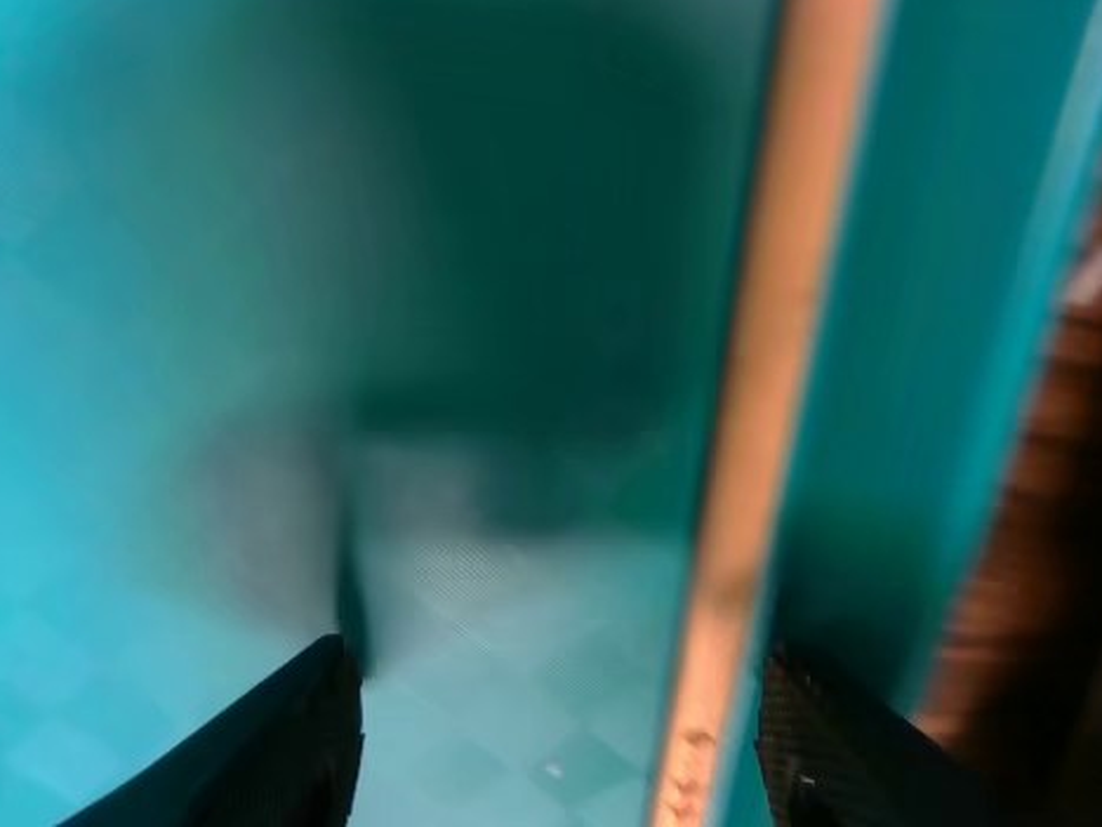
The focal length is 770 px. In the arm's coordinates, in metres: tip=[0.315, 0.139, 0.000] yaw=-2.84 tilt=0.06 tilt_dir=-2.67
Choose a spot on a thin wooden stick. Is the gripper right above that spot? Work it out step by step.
Thin wooden stick: pixel (797, 215)
Going straight down, the gripper lands at: (555, 653)
Error right in the image ≈ 0.023 m
Error up in the image ≈ 0.057 m
Image right, in the arm's axes = (cos(yaw), sin(yaw)) = (cos(-2.84), sin(-2.84)) = (-0.955, -0.297)
Image up, in the arm's axes = (-sin(yaw), cos(yaw)) = (0.297, -0.955)
Move = error right * image right + error up * image up = 0.023 * (-0.955, -0.297) + 0.057 * (0.297, -0.955) = (-0.005, -0.061) m
New position = tip + move = (0.315, 0.139) + (-0.005, -0.061) = (0.310, 0.078) m
Length of the move = sqrt((-0.005)^2 + (-0.061)^2) = 0.061 m
Lined up (within 0.02 m)? 0.061 >= 0.02, so no
